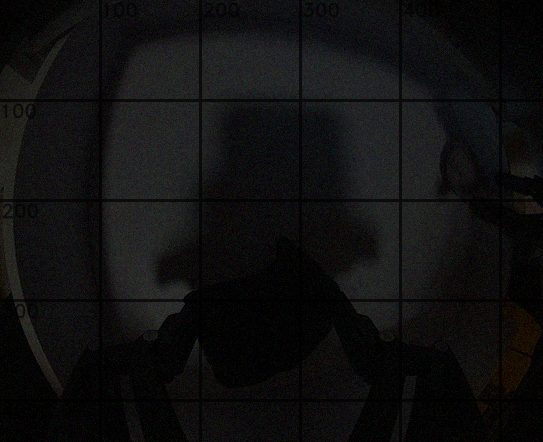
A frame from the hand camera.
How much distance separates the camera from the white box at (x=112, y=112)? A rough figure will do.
4 inches.
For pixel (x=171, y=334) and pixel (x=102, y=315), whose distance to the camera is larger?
Pixel (x=102, y=315).
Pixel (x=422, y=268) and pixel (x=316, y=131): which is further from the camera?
Pixel (x=422, y=268).
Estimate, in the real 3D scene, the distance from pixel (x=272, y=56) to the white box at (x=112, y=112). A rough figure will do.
5 inches.
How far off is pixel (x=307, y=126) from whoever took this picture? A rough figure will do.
5 inches.
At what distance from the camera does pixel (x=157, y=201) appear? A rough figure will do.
5 inches.
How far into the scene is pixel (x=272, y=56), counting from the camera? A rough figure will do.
5 inches.
